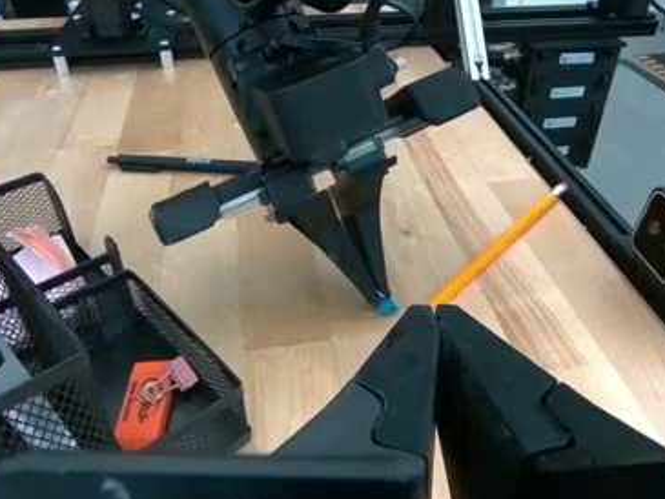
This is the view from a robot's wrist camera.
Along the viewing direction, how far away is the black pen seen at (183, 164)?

approx. 46.2 centimeters

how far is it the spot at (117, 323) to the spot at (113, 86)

approx. 36.2 centimeters

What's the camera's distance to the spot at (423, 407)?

approx. 6.8 centimeters

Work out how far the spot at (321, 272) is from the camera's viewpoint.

approx. 37.0 centimeters

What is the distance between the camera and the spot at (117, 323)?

approx. 32.1 centimeters

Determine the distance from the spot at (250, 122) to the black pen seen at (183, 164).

approx. 17.6 centimeters

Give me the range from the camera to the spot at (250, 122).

approx. 30.2 centimeters

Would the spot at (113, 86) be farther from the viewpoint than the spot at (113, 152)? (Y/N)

Y

